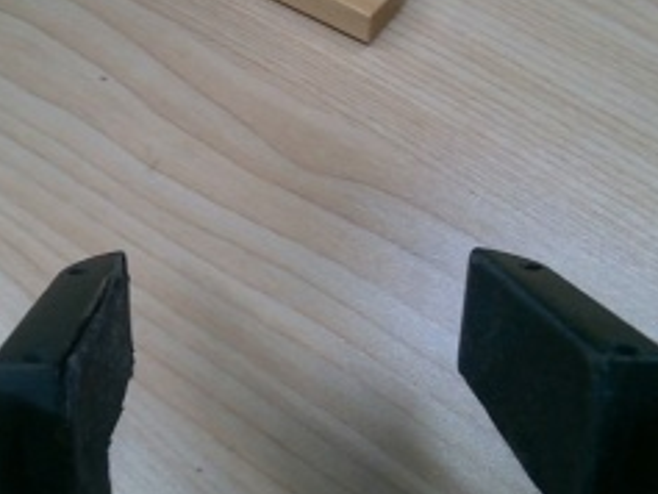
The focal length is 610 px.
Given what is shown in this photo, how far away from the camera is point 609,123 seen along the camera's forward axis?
160mm

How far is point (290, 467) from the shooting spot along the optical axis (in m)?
0.124

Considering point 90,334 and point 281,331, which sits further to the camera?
point 281,331

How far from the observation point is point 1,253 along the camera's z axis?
0.142m

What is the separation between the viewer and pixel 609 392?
0.071m

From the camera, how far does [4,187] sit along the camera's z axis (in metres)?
0.150

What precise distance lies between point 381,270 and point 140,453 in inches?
2.64

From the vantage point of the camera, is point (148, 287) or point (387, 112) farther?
point (387, 112)

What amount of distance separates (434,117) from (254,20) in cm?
6.0

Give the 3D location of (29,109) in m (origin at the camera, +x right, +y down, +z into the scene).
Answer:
(-0.085, -0.039, 0.161)

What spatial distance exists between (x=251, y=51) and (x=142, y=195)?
0.053 metres

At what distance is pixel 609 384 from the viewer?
2.79 inches

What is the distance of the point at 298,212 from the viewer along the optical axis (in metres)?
0.148

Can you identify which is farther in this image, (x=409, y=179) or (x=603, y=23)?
(x=603, y=23)

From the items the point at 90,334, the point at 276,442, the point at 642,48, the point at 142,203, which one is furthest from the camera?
the point at 642,48

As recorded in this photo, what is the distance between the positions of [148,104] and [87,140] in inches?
0.76

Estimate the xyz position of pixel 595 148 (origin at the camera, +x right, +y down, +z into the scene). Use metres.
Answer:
(0.064, -0.024, 0.157)

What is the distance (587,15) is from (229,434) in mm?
145

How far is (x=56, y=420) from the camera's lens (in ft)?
0.206

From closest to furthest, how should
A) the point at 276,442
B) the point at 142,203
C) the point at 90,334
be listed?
the point at 90,334 → the point at 276,442 → the point at 142,203

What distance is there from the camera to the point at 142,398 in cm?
12.9

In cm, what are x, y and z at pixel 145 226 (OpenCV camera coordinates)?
(-4.6, -0.5, 14.6)

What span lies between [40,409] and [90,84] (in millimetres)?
126
